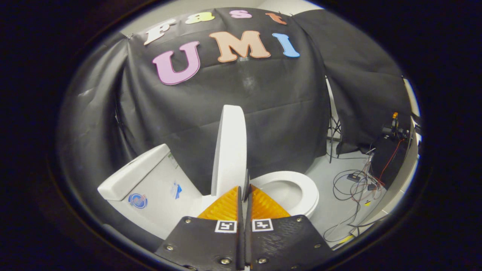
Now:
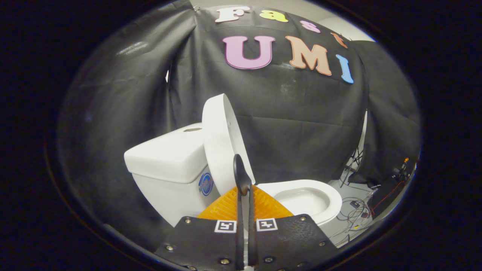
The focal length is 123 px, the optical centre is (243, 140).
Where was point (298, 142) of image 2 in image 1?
[257, 135]
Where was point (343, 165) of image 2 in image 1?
[322, 140]
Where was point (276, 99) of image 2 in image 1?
[216, 101]
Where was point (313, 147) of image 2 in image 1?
[275, 134]
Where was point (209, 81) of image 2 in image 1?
[153, 106]
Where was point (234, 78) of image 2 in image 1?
[172, 95]
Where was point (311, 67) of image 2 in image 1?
[245, 56]
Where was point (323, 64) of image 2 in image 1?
[257, 48]
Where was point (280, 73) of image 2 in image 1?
[213, 74]
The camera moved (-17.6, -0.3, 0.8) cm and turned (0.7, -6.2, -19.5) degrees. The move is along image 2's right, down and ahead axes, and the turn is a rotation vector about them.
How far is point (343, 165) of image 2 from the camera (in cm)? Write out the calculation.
In image 1: (322, 140)
Lens distortion: too large to triangulate
Depth by eye ≈ 83.7 cm
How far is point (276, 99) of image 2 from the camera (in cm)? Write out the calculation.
In image 1: (216, 101)
Lens distortion: too large to triangulate
Depth by eye ≈ 65.0 cm
